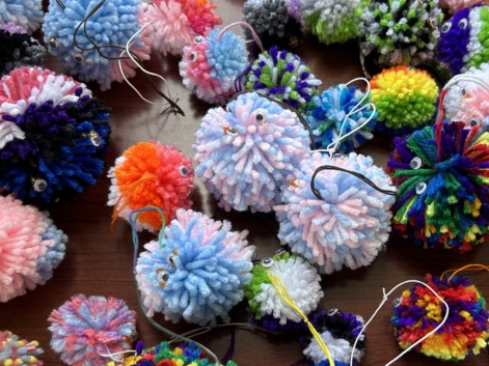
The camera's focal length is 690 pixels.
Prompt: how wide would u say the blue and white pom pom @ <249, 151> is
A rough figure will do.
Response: 3 inches

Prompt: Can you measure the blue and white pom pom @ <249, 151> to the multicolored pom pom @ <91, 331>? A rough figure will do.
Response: 5 inches

